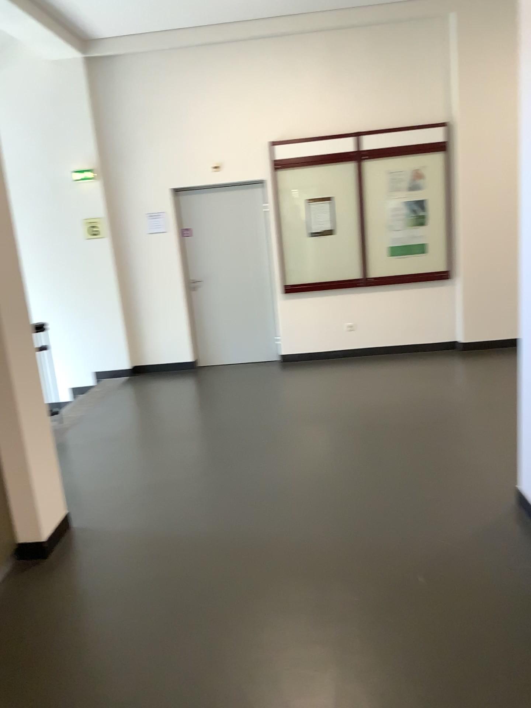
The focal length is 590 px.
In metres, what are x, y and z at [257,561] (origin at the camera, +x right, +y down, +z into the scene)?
(-0.03, 1.03, 2.82)

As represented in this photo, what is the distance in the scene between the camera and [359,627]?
230 centimetres

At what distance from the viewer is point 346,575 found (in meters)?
2.64

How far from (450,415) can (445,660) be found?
261cm

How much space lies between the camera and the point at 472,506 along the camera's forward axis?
124 inches

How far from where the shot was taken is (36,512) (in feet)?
9.89

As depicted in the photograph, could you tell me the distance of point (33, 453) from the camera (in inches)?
117

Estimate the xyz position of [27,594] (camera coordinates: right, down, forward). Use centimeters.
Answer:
(-109, 115, 272)

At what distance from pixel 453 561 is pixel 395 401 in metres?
2.36

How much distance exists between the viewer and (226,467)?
394cm

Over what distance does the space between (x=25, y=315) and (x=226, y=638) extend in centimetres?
174

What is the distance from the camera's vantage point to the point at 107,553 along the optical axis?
9.84ft

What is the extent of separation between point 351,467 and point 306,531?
80cm

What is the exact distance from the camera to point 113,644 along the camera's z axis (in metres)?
2.34

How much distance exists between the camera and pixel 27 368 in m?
2.90

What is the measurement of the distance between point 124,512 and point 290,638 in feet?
4.87

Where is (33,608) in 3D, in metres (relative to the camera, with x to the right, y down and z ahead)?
(-1.03, 1.17, 2.62)

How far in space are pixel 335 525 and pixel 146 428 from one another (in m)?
2.19
